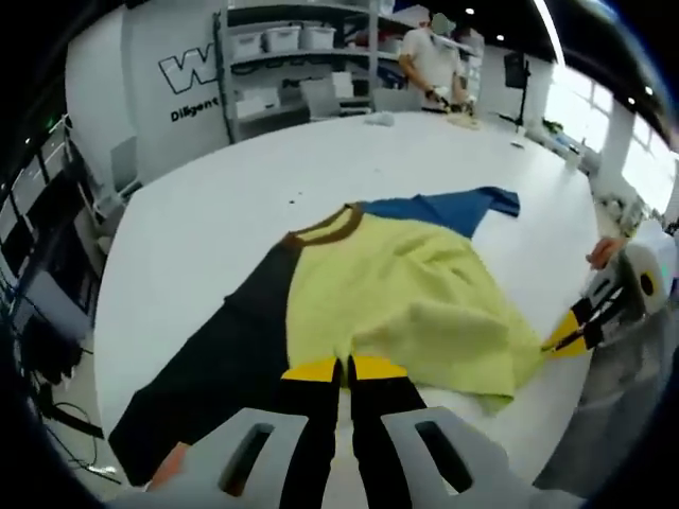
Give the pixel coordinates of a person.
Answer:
[433, 64]

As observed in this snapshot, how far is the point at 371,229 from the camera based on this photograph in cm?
34.2

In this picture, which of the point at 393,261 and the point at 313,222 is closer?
the point at 393,261

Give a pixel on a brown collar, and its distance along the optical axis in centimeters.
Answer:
[329,227], 35.1 centimeters

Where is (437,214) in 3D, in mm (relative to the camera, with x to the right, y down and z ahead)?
(168, -70, 378)

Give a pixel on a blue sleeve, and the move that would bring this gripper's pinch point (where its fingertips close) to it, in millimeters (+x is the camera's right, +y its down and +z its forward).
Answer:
(456, 207), offset (222, -141, 271)

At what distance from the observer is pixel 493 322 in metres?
0.181

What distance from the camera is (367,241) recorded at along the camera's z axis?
0.323 metres

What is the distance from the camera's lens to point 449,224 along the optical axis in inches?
14.10

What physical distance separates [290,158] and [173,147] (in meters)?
2.097

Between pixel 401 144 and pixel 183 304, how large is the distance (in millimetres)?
721

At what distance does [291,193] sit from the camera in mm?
440

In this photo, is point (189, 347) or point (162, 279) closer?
point (189, 347)

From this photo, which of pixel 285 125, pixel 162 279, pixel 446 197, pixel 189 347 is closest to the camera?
pixel 189 347

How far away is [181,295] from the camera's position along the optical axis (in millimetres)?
266

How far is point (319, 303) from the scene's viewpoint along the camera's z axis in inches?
10.02

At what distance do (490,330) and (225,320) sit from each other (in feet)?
0.969

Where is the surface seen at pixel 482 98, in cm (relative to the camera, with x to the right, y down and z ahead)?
(289.4, -326.8, 321.1)

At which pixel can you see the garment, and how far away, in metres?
(403, 297), 0.259 metres

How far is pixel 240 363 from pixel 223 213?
0.311 meters

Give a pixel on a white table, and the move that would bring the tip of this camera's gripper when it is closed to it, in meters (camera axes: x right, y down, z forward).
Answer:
(233, 203), offset (-0.229, -0.157, 0.303)

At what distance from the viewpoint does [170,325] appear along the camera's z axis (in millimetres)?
230
